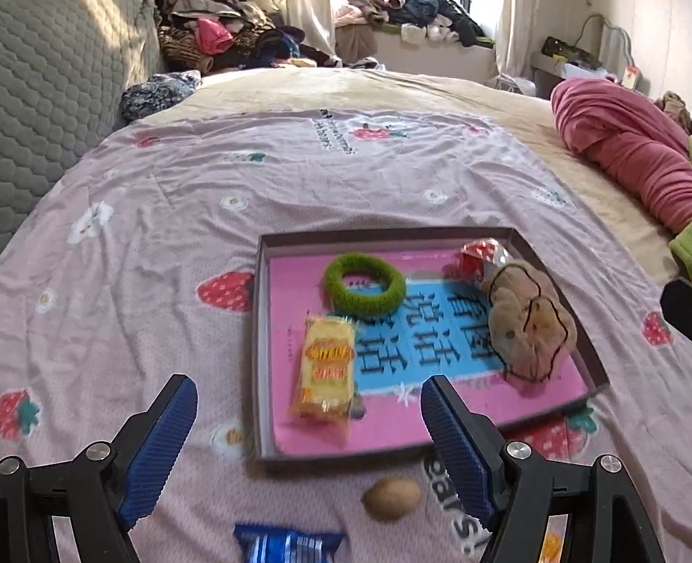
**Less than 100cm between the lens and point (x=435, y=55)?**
no

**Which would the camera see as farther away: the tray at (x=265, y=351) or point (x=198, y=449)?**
the tray at (x=265, y=351)

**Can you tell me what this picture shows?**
A two-jawed gripper is over a bed with a strawberry-patterned cover, where a shallow box holds a few small items and other things lie around it, with piles of clothes in the background.

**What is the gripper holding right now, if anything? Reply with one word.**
Nothing

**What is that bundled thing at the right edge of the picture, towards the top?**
A pink rolled-up blanket or cloth

